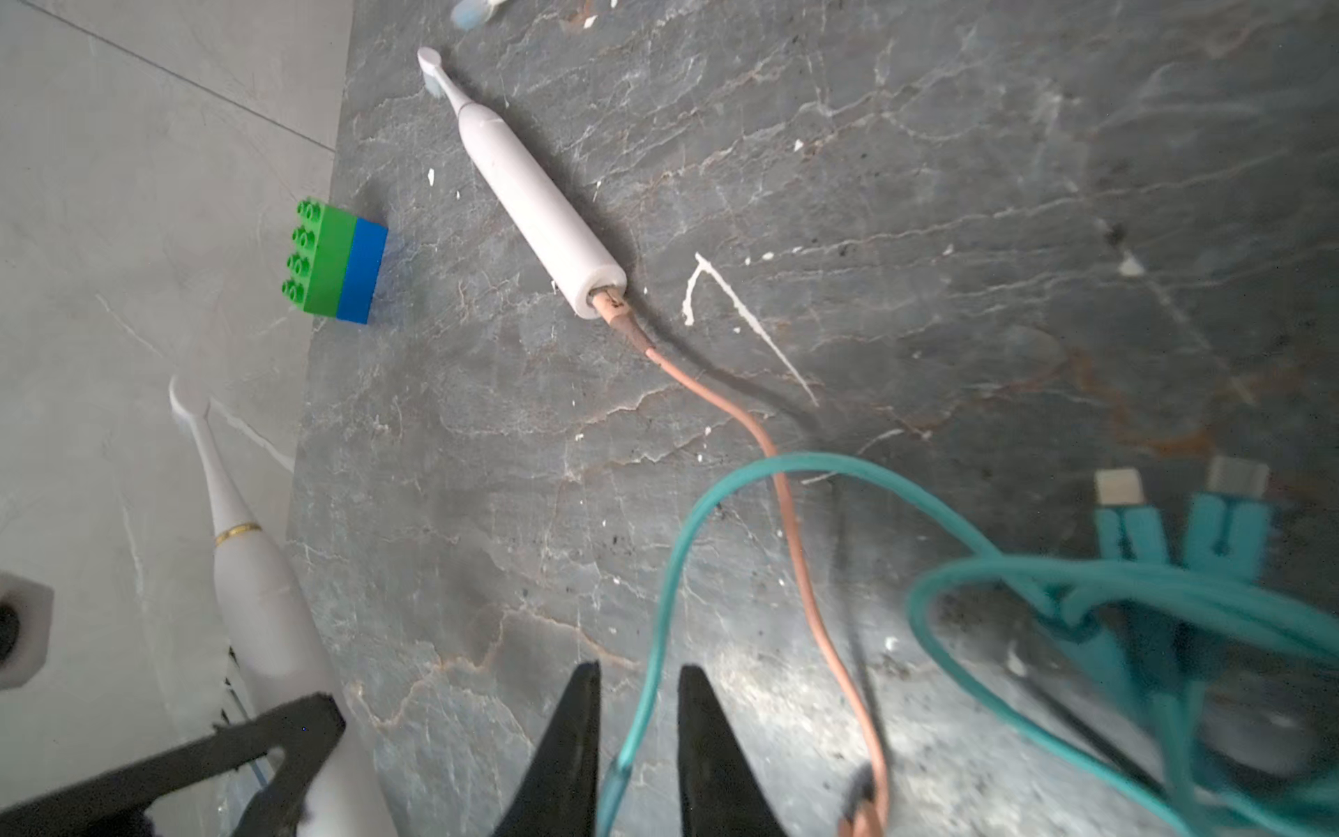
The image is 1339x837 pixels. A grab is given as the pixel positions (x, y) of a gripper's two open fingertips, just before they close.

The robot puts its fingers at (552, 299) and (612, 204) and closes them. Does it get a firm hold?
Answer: Yes

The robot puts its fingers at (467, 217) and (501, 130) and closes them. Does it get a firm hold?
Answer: No

